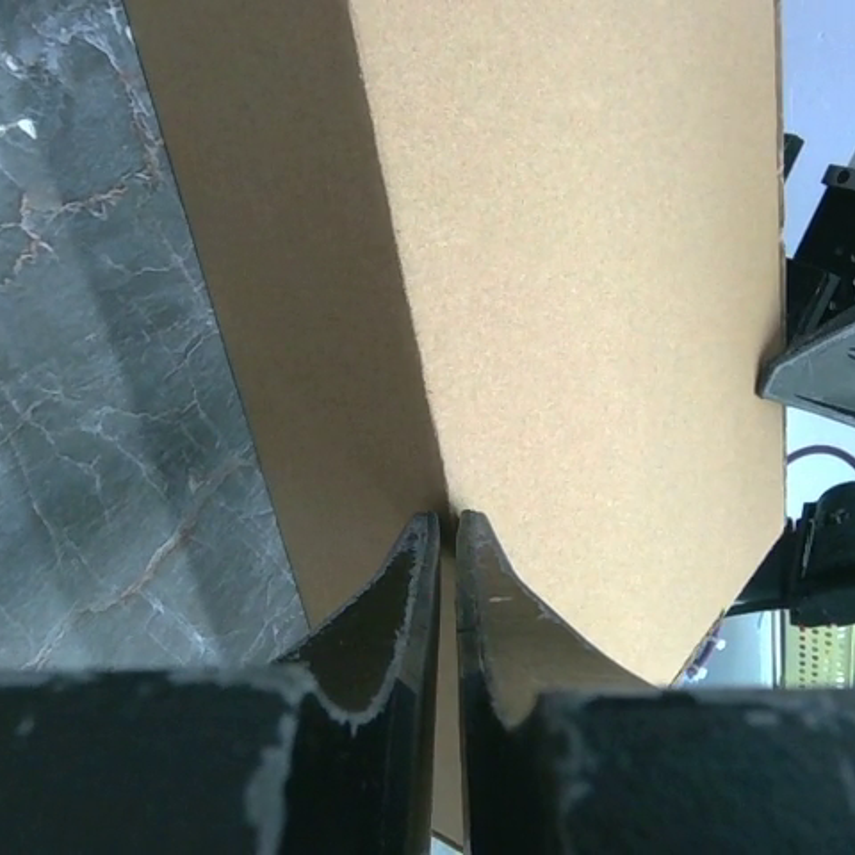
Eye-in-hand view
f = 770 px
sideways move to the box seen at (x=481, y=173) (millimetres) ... right by 7
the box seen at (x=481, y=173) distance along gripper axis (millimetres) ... 44
